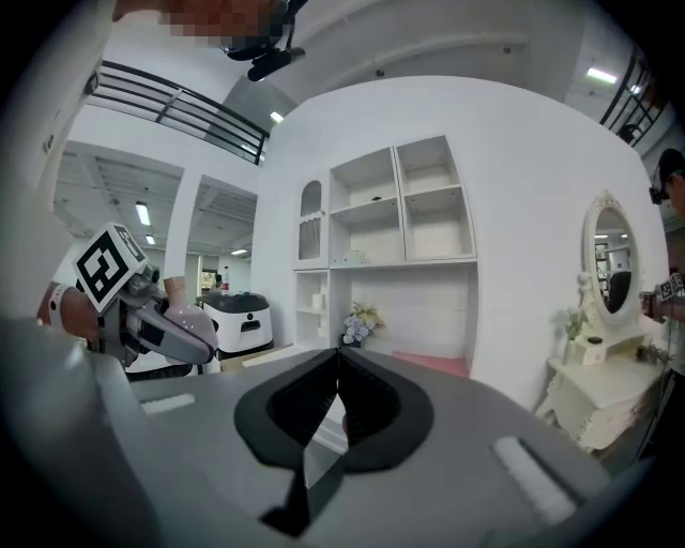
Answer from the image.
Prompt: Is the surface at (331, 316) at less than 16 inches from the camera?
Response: No

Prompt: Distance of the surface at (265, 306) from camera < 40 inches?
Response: No

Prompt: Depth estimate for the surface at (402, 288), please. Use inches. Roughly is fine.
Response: Along the camera's viewing axis, the surface at (402, 288) is 35 inches out.

